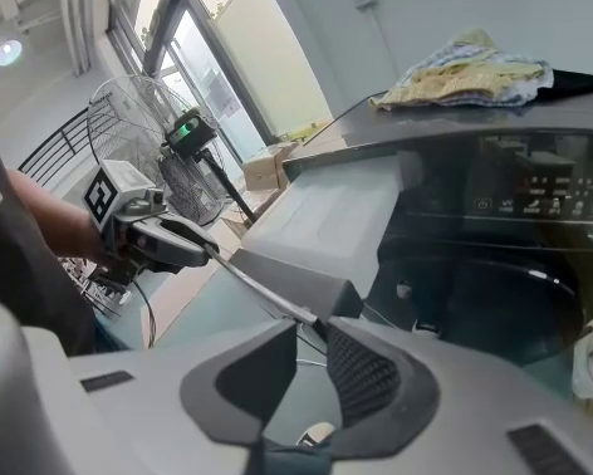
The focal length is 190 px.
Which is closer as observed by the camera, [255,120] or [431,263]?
[431,263]

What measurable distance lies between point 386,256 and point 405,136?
0.164 metres

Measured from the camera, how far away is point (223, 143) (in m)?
2.144

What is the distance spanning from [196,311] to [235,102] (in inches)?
79.19

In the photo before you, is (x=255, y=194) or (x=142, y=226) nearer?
(x=142, y=226)

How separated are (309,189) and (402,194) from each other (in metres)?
0.124

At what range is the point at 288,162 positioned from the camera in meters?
0.305

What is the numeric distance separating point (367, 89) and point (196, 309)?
6.648 ft

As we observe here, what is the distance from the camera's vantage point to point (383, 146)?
177 mm

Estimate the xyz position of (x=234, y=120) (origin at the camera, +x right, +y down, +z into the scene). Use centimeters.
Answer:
(-68.6, -125.3, 178.2)

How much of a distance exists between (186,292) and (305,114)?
2.027 meters

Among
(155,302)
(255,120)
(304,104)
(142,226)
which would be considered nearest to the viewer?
(142,226)

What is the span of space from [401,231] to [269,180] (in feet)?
4.092

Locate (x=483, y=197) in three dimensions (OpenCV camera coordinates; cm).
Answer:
(18.7, -3.8, 13.7)

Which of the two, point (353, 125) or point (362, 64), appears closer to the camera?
point (353, 125)

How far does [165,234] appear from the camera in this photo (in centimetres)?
21.0

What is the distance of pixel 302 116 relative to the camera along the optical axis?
1.378 m

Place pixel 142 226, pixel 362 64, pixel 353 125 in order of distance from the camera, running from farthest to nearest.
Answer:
pixel 362 64
pixel 353 125
pixel 142 226

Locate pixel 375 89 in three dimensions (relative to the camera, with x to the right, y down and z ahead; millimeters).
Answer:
(344, -661, 662)

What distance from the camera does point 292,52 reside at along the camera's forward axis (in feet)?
3.186

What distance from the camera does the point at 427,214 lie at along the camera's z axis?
0.636 feet

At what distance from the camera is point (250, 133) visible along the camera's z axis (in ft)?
5.945

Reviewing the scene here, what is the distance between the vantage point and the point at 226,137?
6.745 feet
